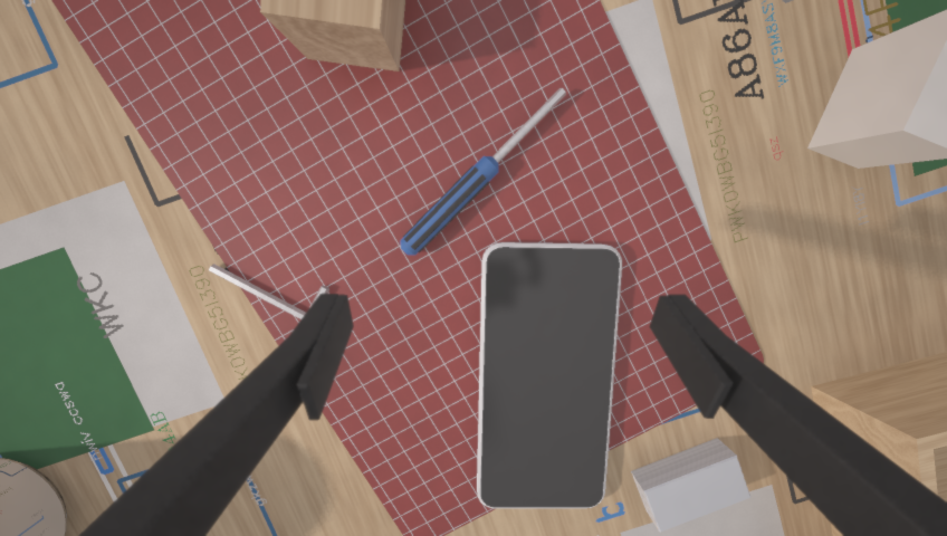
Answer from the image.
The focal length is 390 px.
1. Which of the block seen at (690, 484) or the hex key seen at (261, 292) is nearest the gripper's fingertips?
The hex key
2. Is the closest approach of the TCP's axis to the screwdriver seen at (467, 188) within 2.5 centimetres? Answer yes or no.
Yes
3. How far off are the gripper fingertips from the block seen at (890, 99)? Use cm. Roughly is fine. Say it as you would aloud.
Twenty-one centimetres
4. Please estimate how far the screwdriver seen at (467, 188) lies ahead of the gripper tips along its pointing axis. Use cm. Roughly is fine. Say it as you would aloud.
Eleven centimetres
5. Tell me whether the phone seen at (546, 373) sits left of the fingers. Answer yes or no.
No
